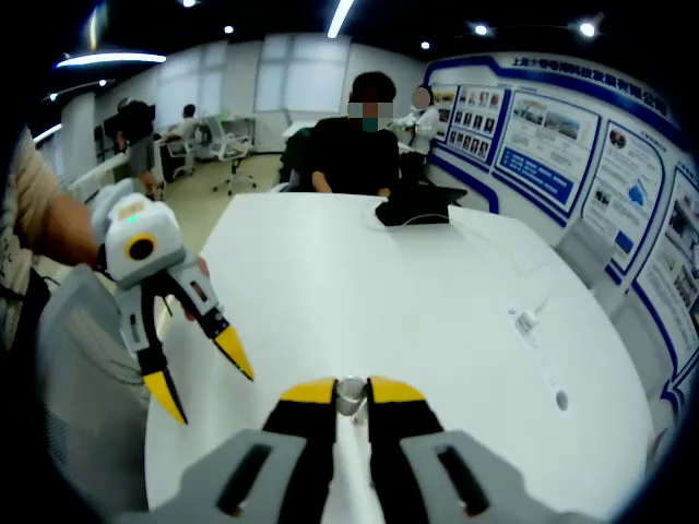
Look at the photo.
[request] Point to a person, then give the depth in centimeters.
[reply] (365, 147), 94.3 cm
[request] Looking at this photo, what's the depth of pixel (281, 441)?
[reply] 4.9 cm
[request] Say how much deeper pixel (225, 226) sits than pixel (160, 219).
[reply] 32.7 cm
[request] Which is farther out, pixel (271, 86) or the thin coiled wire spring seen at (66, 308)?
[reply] I'd need a view that shows the thin coiled wire spring, and this one doesn't.
